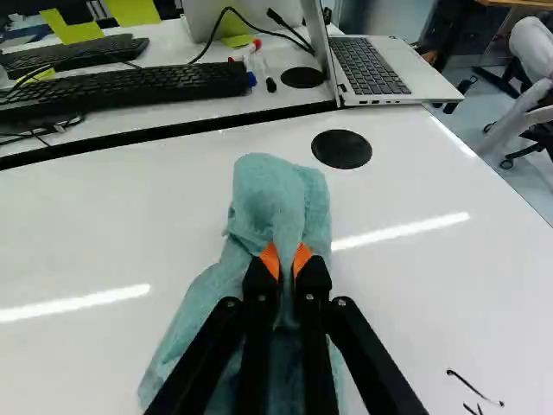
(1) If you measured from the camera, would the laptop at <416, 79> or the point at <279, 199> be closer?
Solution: The point at <279, 199>.
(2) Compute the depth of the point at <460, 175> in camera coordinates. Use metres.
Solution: 0.277 metres.
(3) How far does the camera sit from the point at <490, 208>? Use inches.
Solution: 9.7 inches.
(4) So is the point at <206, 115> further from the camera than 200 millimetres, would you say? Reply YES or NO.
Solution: YES.
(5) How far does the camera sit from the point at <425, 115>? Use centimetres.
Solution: 35.5 centimetres.
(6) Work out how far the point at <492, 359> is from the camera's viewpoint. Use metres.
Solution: 0.163 metres.
